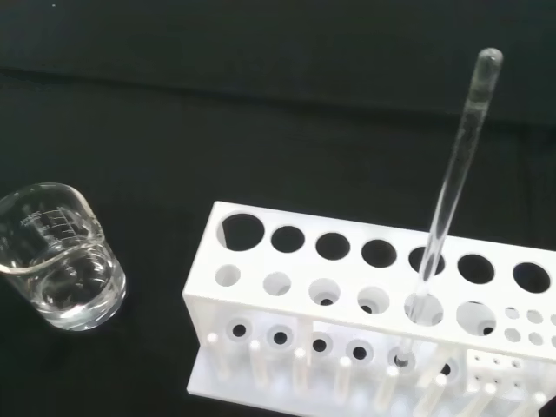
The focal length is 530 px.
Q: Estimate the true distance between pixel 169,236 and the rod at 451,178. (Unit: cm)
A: 26.9 centimetres
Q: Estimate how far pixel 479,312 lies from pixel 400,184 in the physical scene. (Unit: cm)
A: 17.7 centimetres
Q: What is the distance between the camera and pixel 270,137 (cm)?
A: 50.8 centimetres
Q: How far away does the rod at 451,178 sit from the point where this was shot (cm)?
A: 23.4 centimetres
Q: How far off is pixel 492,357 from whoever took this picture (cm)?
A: 35.6 centimetres
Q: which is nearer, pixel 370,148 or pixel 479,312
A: Pixel 479,312
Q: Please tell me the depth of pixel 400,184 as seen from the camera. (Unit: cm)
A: 46.9 centimetres
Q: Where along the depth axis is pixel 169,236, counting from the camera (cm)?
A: 44.2 centimetres
